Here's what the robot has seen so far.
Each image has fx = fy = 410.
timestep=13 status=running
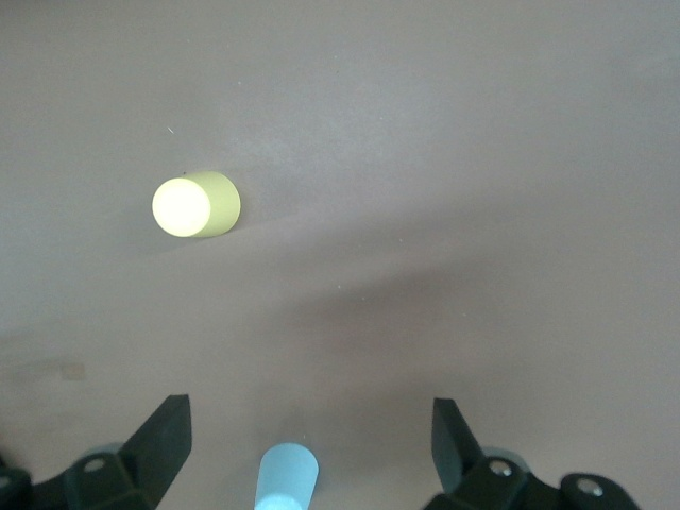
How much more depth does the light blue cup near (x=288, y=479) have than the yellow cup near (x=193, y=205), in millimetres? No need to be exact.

76 mm.

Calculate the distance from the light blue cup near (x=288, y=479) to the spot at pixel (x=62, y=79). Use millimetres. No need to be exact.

518 mm.

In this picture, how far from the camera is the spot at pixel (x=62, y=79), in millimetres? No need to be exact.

453 mm.

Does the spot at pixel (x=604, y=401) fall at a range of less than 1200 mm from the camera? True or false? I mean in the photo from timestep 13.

True.

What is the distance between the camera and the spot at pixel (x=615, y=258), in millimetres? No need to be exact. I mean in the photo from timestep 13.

479 mm.

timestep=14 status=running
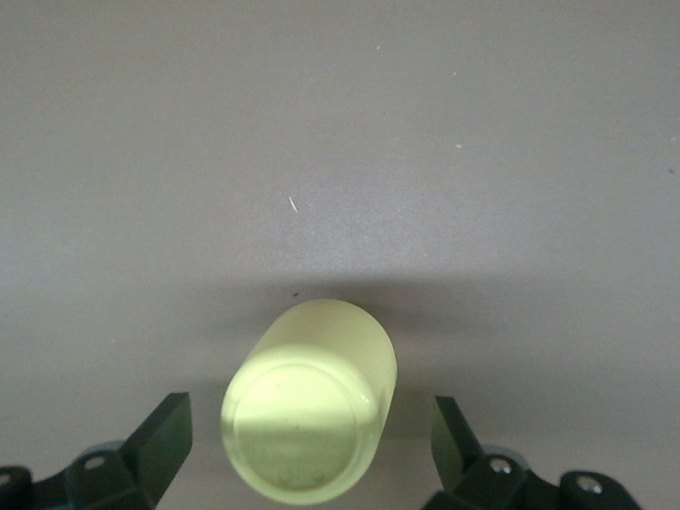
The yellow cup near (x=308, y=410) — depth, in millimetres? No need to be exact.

139 mm.

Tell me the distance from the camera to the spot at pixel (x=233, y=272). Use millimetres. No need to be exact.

227 mm.

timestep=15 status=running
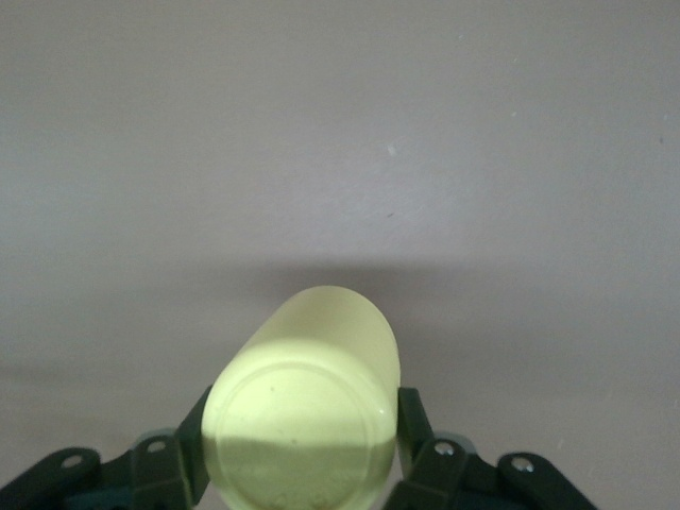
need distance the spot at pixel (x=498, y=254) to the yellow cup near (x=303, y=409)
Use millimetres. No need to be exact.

238 mm.

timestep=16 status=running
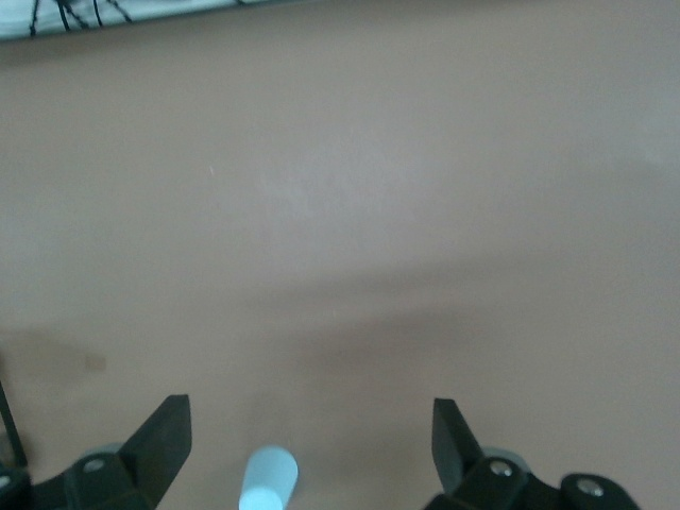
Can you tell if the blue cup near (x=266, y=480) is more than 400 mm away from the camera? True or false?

True.

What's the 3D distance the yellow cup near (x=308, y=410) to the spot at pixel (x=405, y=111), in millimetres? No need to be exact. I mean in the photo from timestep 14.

161 mm.

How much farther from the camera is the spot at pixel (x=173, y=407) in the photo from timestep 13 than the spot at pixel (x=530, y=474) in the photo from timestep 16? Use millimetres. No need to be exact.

28 mm.

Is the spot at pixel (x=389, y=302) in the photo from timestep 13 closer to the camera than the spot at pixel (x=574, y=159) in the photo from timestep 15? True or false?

False.

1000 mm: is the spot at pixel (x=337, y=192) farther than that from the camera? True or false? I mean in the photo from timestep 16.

False.

